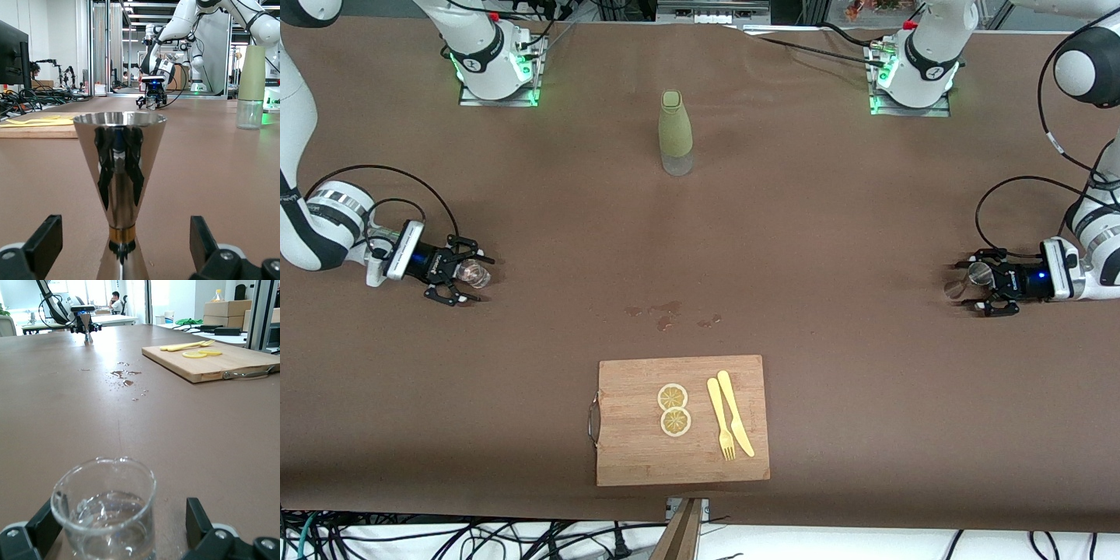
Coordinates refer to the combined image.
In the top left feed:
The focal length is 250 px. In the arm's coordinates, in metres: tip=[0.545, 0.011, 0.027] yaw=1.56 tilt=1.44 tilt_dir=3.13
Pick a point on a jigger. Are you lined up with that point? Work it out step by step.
Jigger: at (120, 192)
Where the gripper would land if lowered vertically: (126, 222)
Offset right in the picture: about 0.000 m
Offset up in the picture: about -0.036 m (measured parallel to the ground, though from here the point appears above the landing spot)
Picture right, in the arm's axes = (cos(yaw), sin(yaw)) = (cos(1.56), sin(1.56)) = (0.011, 1.000)
Picture up, in the arm's axes = (-sin(yaw), cos(yaw)) = (-1.000, 0.011)
Move = offset right * picture right + offset up * picture up = 0.000 * (0.011, 1.000) + (-0.036) * (-1.000, 0.011) = (0.036, 0.000) m
Goal = tip + move = (0.545, 0.011) + (0.036, 0.000) = (0.581, 0.011) m
Distance to move = sqrt(0.036^2 + 0.000^2) = 0.036 m
Lined up (within 0.02 m)? 0.036 >= 0.02, so no
